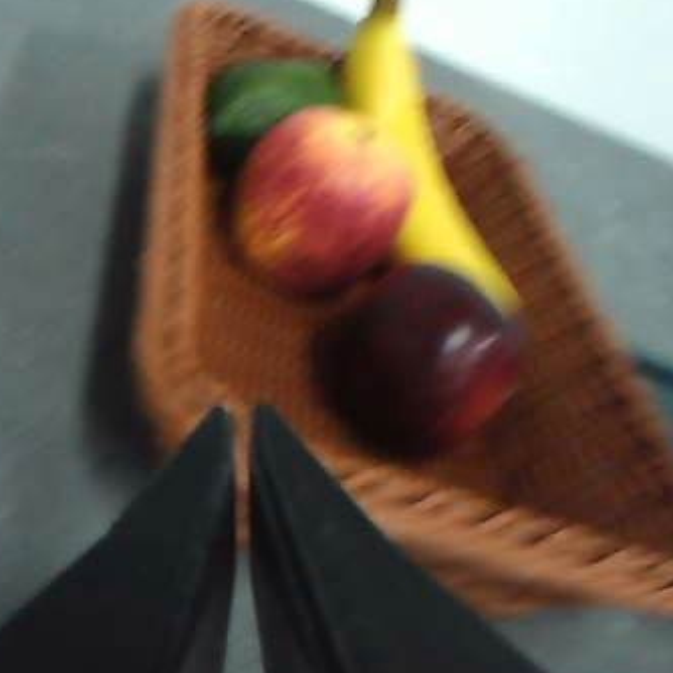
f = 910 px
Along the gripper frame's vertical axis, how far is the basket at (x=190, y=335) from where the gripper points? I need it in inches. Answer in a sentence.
The gripper should go 1.7 inches down.
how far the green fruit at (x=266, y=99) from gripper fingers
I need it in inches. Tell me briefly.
Roughly 11.3 inches.
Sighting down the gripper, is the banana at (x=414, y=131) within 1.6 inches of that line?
No
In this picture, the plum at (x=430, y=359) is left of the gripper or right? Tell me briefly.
Right, no doubt.
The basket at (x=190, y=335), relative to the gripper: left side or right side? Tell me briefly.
Hmm, left.
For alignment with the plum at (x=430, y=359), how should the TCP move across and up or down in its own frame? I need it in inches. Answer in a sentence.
It's 2.4 inches right and 3.1 inches down in the gripper's frame.
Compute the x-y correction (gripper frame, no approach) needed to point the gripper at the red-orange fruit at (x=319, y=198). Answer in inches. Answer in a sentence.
Shift 1.1 inches right and 1.7 inches down.
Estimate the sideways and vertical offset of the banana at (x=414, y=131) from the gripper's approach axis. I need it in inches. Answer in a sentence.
Shift 3.1 inches right and 1.7 inches down.
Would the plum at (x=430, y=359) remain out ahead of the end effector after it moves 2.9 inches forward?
Yes
